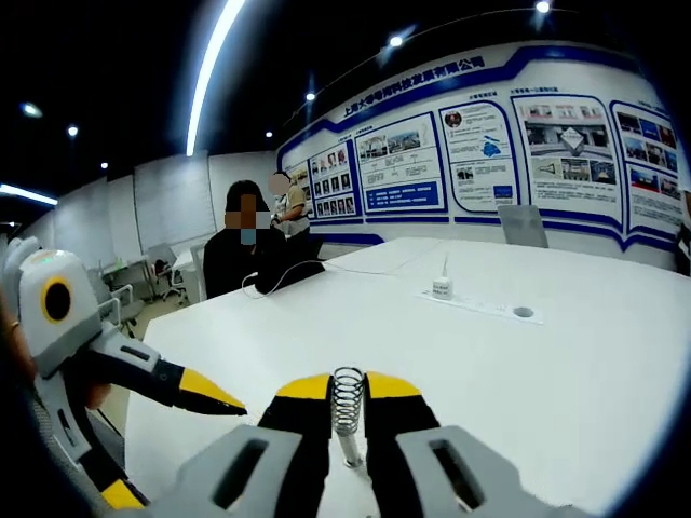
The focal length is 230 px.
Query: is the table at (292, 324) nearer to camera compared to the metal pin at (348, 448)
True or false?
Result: false
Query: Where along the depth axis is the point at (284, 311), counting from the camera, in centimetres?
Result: about 47 cm
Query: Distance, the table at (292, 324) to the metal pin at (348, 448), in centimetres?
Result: about 30 cm
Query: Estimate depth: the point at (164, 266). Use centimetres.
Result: about 282 cm
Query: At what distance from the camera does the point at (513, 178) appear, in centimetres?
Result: about 146 cm
